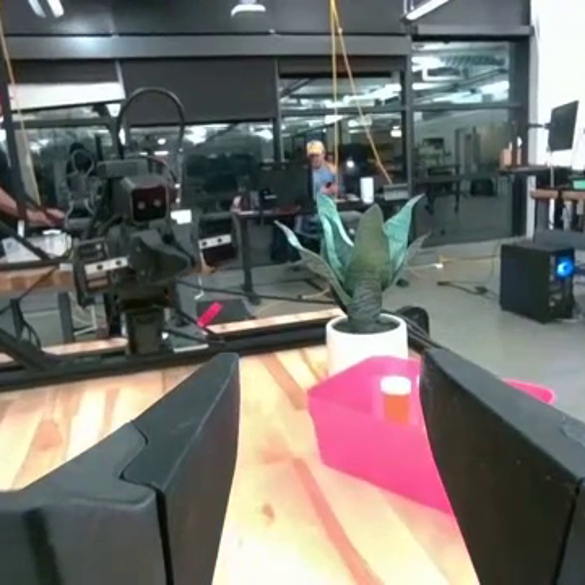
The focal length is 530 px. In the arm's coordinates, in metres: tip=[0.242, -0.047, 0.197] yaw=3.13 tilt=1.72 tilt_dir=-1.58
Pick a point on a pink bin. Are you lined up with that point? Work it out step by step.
Pink bin: at (376, 449)
Where the gripper would land if lowered straight down: below the image
Error right in the image ≈ 0.050 m
Error up in the image ≈ 0.295 m
Image right, in the arm's axes = (cos(yaw), sin(yaw)) = (cos(3.13), sin(3.13)) = (-1.000, 0.012)
Image up, in the arm's axes = (-sin(yaw), cos(yaw)) = (-0.012, -1.000)
Move = error right × image right + error up × image up = 0.050 × (-1.000, 0.012) + 0.295 × (-0.012, -1.000) = (-0.054, -0.294) m
Goal = tip + move = (0.242, -0.047) + (-0.054, -0.294) = (0.188, -0.341) m
Distance to move = √((-0.054)² + (-0.294)²) = 0.299 m
Lined up (within 0.02 m)? 0.299 ≥ 0.02, so no
